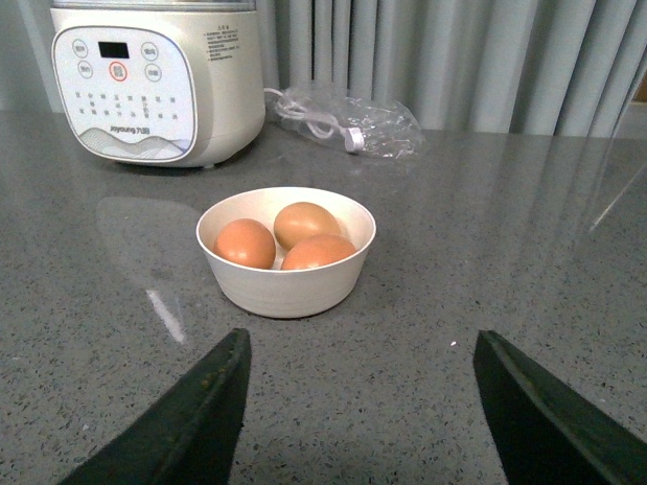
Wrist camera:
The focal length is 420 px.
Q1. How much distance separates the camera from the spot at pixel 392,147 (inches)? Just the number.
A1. 21.7

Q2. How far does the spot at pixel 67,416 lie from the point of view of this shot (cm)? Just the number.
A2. 20.3

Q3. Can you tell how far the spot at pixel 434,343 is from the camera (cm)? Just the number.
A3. 25.2

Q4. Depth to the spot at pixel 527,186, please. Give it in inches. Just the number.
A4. 18.9

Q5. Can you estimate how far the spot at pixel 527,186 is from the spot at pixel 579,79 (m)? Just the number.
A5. 0.289

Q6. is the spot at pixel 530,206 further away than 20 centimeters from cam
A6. yes

